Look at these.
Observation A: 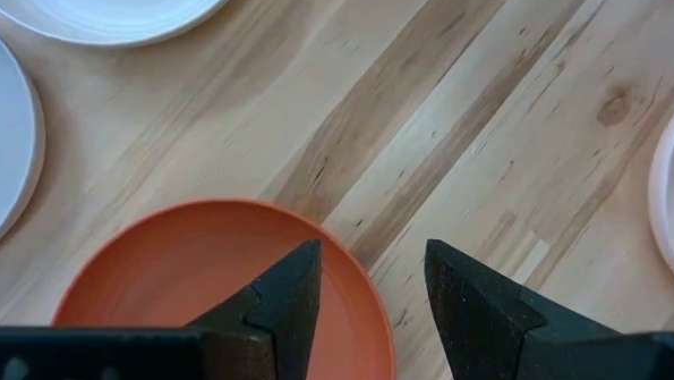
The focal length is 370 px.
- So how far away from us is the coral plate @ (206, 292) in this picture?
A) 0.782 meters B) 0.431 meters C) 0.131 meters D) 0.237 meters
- D
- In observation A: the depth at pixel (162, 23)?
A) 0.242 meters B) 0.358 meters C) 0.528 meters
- A
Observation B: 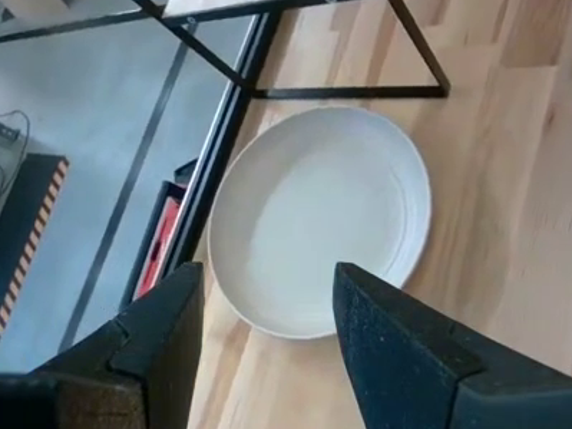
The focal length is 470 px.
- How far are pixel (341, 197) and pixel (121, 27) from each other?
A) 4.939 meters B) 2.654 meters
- B
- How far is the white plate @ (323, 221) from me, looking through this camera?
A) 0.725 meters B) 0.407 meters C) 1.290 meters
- B
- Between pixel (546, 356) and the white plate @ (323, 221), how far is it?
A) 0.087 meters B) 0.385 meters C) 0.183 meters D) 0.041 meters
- C
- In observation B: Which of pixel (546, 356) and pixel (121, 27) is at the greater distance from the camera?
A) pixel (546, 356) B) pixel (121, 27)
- B
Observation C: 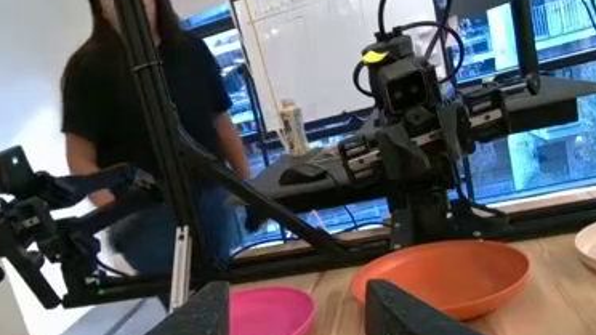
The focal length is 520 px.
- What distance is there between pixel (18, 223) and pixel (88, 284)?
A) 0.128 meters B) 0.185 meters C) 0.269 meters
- B
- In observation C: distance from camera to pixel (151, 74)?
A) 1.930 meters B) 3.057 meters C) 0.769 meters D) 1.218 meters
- C
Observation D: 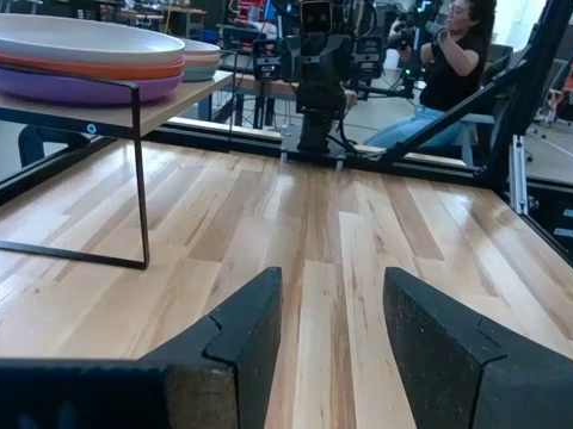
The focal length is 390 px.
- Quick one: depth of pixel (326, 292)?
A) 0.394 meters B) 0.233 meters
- A
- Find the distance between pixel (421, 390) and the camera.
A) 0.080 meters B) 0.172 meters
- A
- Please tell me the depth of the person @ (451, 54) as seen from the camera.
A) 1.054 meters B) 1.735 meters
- B
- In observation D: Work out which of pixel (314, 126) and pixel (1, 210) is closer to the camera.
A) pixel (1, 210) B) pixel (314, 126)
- A
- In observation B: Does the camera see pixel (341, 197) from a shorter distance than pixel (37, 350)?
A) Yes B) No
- A
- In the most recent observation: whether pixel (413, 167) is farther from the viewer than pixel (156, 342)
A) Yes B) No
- A
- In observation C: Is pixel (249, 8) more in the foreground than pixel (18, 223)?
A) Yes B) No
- B
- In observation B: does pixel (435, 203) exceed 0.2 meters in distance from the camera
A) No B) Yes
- B
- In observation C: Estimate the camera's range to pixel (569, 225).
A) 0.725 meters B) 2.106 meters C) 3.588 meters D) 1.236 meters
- A
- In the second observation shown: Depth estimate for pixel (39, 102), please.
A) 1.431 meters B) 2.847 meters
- B
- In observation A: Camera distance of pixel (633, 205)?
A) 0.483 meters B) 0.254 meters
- B
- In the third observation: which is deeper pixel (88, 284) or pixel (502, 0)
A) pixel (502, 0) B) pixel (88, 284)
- A
